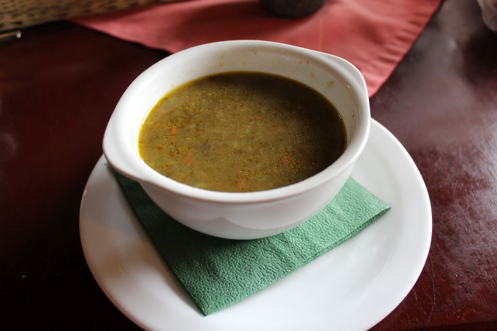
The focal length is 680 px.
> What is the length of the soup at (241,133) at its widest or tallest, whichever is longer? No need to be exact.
It's about 5 in long.
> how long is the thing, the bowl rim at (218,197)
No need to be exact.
Somewhere around 5 in.
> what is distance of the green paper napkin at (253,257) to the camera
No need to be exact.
The green paper napkin at (253,257) sits about 14 in away.
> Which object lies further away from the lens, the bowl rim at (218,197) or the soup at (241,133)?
The more distant is the soup.
